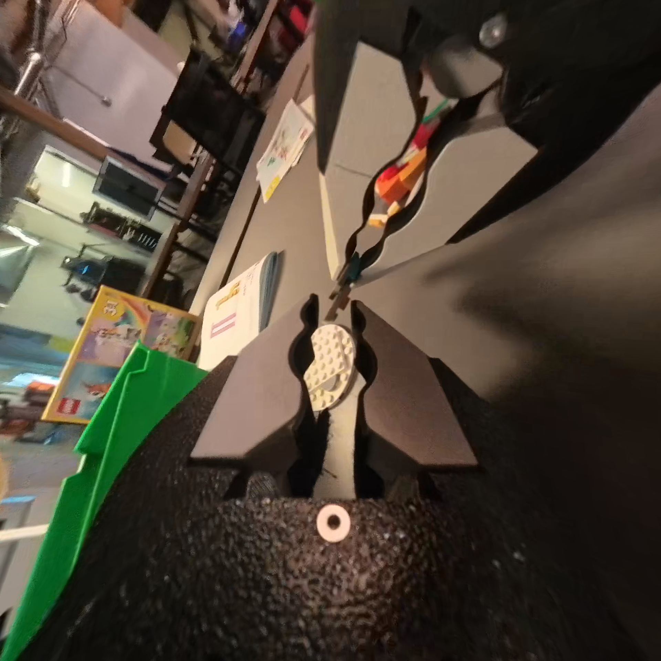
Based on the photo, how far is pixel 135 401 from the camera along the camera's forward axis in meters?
0.198

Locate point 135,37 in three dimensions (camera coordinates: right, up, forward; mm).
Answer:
(-3494, 5260, 4977)

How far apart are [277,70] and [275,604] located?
20.281ft

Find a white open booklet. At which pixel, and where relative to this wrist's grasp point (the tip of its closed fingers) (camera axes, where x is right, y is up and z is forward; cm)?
(239, 314), offset (-10.9, 0.4, 18.0)

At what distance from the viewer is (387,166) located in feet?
0.344

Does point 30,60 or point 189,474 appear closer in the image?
point 189,474

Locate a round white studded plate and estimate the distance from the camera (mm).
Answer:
(331, 364), 191 mm

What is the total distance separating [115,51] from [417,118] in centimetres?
783.9

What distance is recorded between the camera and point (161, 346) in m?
0.440

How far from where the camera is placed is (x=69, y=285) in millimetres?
4868

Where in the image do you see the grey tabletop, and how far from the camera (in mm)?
(518, 286), 125 mm

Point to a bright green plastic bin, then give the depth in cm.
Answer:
[107,447], 17.1 cm

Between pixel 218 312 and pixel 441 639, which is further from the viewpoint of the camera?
pixel 218 312

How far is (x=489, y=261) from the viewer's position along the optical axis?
0.456 feet

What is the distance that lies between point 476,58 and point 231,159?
2.204m

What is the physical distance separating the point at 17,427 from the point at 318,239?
612.9 centimetres

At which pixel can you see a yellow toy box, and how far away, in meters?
(117,350), 0.404 meters

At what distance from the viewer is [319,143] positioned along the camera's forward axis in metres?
0.102

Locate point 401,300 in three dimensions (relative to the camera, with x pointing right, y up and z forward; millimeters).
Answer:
(44, 19, 172)

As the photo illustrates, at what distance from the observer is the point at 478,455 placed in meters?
0.065

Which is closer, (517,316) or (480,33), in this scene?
(480,33)

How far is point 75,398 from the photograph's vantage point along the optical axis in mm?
378
